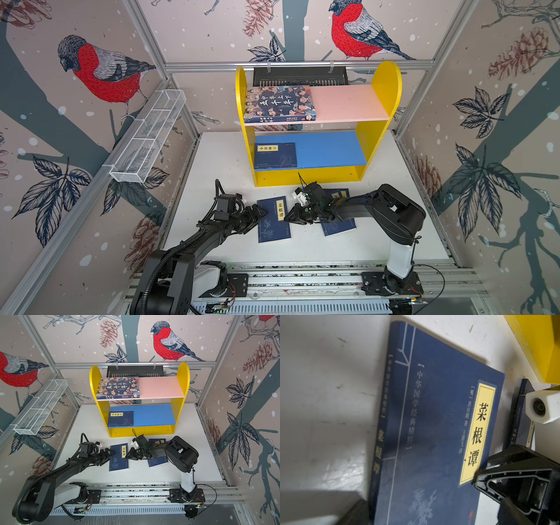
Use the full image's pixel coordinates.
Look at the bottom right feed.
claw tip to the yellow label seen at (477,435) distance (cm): 8.8
